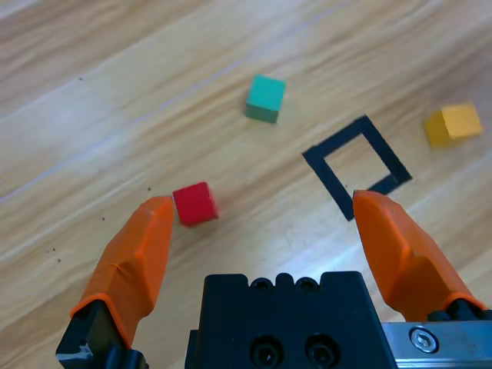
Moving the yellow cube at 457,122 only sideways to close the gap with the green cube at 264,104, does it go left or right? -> left
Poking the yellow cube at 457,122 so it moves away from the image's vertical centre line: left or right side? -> left
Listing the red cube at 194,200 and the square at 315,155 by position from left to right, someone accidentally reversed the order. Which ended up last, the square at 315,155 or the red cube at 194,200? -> the red cube
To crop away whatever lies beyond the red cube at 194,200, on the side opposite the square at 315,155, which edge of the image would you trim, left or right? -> left
